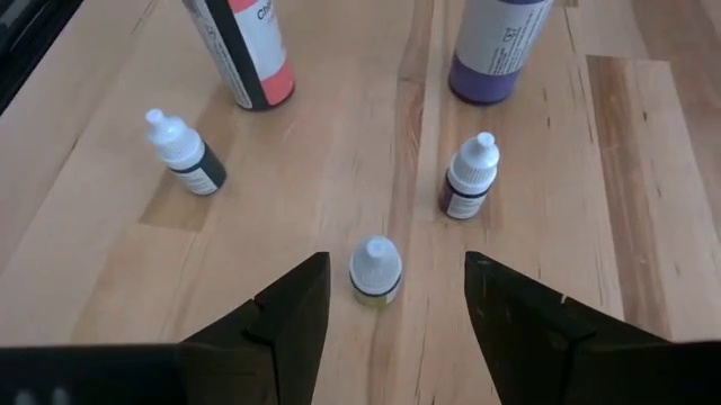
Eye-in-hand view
<question>Would the centre of the photo get closer to the purple bottle located at (501,26) if the purple bottle located at (501,26) were nudged slightly leftward?</question>
<answer>yes</answer>
<question>Looking from the bottom of the picture upward, is the small white-capped bottle located at (471,172) seen earlier than the purple bottle located at (501,26)?</question>
<answer>yes</answer>
<question>With y measured upward from the image's bottom edge, is the y of the purple bottle located at (501,26) greater than the y of the small white-capped bottle located at (471,172)?</question>
<answer>yes</answer>
<question>Suppose two copies of the small white-capped bottle located at (471,172) slid sideways at the same speed in opposite directions. Which way, left or right, is the one that exits the photo first going?</question>
<answer>right</answer>
